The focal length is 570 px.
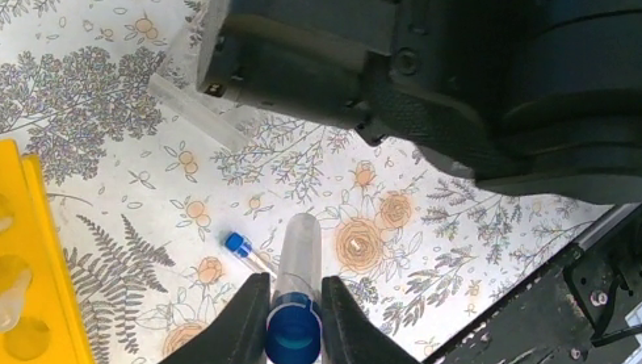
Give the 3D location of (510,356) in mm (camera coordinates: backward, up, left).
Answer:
(-475, -148, -160)

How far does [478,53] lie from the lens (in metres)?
0.161

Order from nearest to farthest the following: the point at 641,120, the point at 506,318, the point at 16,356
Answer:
the point at 641,120 → the point at 16,356 → the point at 506,318

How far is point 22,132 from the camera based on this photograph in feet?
1.185

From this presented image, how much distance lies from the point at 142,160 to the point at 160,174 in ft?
0.050

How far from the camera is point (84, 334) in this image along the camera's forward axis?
0.359 metres

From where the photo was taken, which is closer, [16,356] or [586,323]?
[16,356]

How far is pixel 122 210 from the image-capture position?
1.241ft

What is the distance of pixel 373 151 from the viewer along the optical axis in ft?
1.471

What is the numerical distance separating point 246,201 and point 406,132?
0.244 meters

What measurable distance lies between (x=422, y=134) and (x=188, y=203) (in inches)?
9.88

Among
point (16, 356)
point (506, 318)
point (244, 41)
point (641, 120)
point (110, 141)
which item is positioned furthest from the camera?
point (506, 318)

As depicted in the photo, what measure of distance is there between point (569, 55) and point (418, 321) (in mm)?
355

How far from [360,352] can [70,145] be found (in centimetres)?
33.3

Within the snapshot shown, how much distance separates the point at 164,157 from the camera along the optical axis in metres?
0.392

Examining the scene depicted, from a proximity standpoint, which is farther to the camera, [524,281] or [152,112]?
[524,281]

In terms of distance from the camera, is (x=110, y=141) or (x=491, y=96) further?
(x=110, y=141)

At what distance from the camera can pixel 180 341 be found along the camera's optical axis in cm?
38.3

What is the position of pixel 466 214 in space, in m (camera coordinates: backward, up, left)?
(-0.475, -0.028, -0.121)

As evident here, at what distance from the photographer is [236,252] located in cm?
39.7

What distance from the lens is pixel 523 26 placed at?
0.461 feet

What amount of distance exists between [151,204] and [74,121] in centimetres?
7.4

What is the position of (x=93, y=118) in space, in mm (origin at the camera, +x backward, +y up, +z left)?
(-378, 42, 153)
